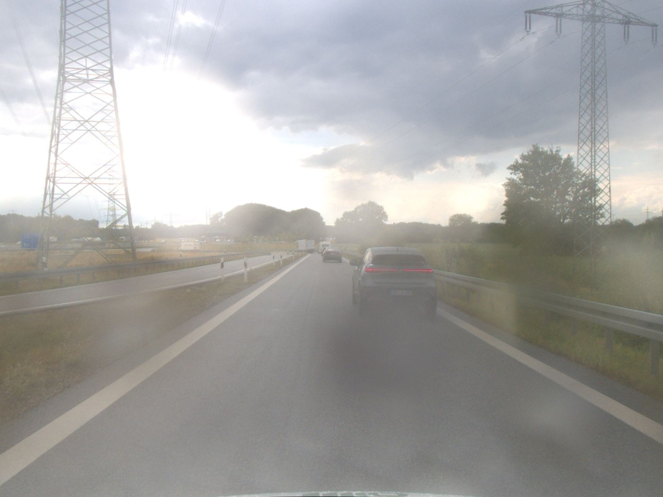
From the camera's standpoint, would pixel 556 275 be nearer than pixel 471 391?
No

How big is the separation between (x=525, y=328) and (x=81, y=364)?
25.2 ft

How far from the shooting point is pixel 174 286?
26.0 meters

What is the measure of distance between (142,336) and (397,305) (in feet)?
17.4

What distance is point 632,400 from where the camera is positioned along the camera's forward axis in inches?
275

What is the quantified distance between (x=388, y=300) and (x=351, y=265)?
107cm

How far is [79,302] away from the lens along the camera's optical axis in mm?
18205

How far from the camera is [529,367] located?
350 inches

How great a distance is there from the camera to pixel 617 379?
811cm

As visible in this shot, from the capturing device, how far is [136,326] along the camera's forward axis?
43.6ft

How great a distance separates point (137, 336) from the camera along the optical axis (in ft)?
38.6

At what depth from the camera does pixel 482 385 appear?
751cm

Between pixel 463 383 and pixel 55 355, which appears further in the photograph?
pixel 55 355

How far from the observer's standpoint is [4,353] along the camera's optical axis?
10.3 m

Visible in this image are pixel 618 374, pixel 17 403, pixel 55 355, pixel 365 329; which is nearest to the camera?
pixel 17 403

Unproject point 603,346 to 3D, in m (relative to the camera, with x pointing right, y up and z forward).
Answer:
(4.07, -1.41, 10.10)

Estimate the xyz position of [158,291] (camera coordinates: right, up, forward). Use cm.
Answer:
(-585, -139, 2247)

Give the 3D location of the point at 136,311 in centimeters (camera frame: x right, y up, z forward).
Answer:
(-475, -146, 1622)

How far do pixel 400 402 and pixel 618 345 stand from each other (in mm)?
6356

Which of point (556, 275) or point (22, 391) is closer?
point (22, 391)

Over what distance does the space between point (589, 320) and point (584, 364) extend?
1.33 meters

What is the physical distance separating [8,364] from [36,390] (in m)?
2.67

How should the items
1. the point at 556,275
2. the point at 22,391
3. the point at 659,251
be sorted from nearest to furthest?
the point at 22,391
the point at 659,251
the point at 556,275
